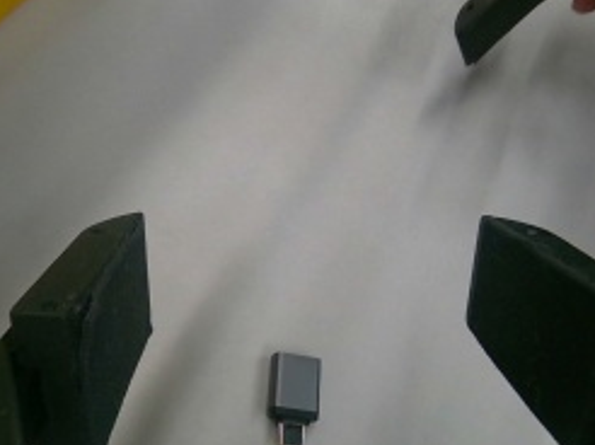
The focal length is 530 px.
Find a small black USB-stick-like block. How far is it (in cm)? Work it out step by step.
Location: (293, 405)
Endpoints: (268, 400), (317, 403)
Apparent span = sqrt((317 - 268)^2 + (403 - 400)^2) = 49 px
True span: about 1.4 cm
Depth = focal length * true span / apparent span = 530 * 1.4 / 49 = 15.1 cm
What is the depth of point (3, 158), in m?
0.169
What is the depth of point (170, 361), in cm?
15.6
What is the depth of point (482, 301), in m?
0.099
